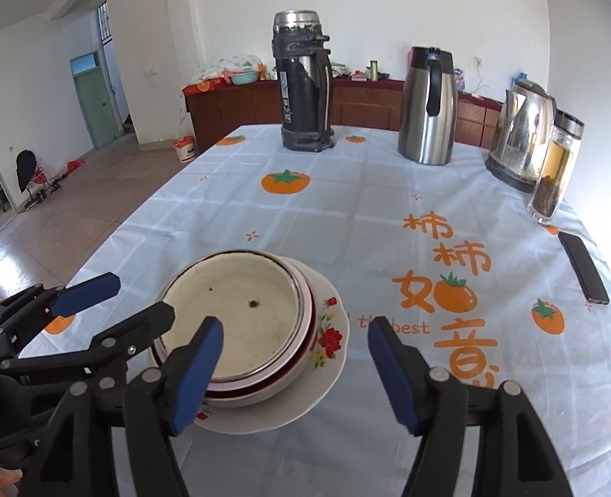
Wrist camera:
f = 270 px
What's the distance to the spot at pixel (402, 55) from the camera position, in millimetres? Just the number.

1851

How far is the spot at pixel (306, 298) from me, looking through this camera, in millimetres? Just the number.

180

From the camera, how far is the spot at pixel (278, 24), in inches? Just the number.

16.5

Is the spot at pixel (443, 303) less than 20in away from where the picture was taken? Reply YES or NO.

YES

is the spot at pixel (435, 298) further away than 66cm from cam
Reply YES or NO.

NO

